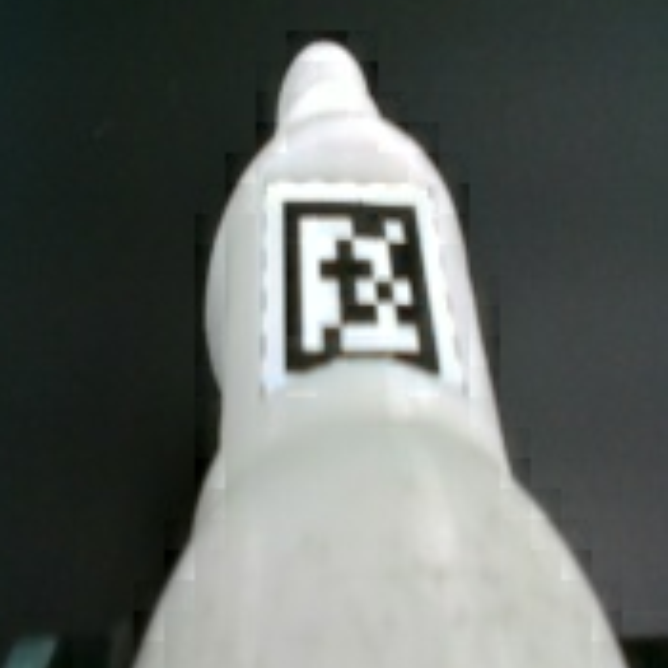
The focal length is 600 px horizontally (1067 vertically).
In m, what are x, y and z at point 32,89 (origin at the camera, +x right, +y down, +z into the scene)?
(-0.076, -0.035, 0.152)

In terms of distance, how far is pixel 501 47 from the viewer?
17.1 centimetres

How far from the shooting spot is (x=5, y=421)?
0.12 metres

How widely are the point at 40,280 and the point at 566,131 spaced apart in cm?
13.1

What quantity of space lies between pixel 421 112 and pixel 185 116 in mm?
61

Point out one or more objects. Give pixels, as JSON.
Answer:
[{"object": "bulb", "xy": [356, 475]}]

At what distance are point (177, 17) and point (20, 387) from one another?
0.241 ft

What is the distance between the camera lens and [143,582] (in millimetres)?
109

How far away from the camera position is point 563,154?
15.8 cm

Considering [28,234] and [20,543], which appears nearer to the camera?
[20,543]

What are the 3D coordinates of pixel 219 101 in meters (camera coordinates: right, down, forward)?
(-0.029, -0.034, 0.156)

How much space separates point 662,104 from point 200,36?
126 millimetres

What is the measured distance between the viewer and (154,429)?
0.12 meters

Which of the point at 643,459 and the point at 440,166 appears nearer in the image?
the point at 643,459

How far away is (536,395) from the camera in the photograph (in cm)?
13.0

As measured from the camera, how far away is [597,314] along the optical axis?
139mm

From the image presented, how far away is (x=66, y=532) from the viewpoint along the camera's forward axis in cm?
11.1
